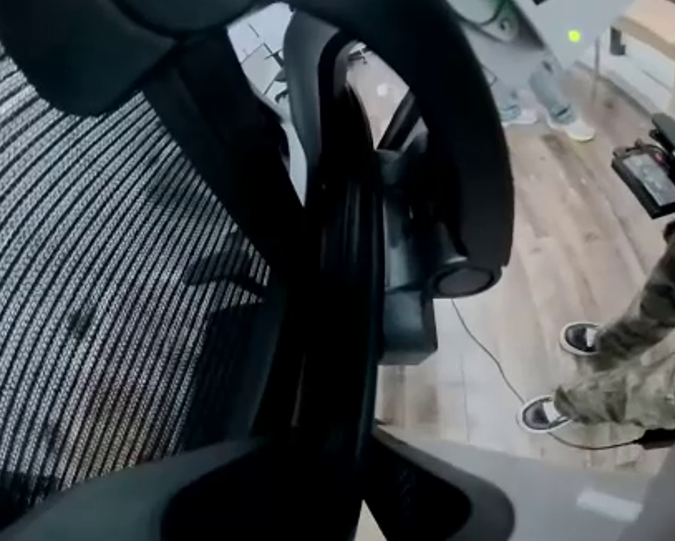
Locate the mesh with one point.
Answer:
(4, 269)

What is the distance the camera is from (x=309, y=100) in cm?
13.6

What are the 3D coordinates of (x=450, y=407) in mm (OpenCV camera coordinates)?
(395, 463, 742)

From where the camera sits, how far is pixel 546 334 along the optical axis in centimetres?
71.1

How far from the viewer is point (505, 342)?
0.768 meters

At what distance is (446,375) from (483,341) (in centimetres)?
18.4

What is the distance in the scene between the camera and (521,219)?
0.958 meters

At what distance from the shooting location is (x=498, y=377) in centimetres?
72.0

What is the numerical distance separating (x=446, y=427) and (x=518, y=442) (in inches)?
9.63

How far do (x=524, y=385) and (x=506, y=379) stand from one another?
0.066 meters

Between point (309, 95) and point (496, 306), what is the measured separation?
0.964 meters

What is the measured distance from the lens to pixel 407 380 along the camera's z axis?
2.821 feet

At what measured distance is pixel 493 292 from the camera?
876 mm

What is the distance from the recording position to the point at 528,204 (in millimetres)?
975

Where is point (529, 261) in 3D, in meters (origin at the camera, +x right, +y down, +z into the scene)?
(0.760, -0.057, 0.863)
